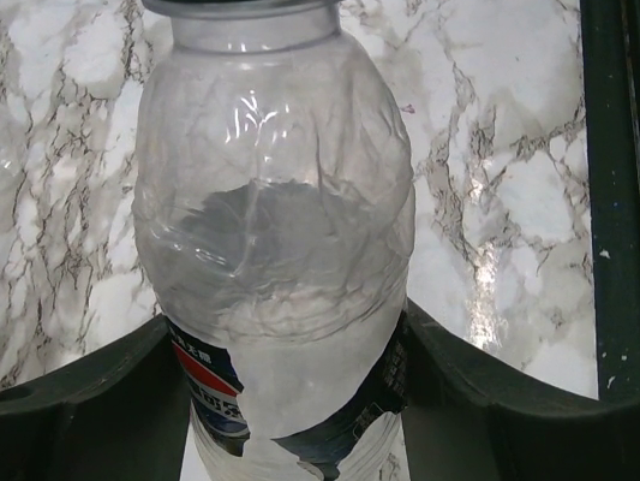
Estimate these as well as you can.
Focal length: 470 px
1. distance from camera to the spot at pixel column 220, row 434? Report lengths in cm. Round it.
10
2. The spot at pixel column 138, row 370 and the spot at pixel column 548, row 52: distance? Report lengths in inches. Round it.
13
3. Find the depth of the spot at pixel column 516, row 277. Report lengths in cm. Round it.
25
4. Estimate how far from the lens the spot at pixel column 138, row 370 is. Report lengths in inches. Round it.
4
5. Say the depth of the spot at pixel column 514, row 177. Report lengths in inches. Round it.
11
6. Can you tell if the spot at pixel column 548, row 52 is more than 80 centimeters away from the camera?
no
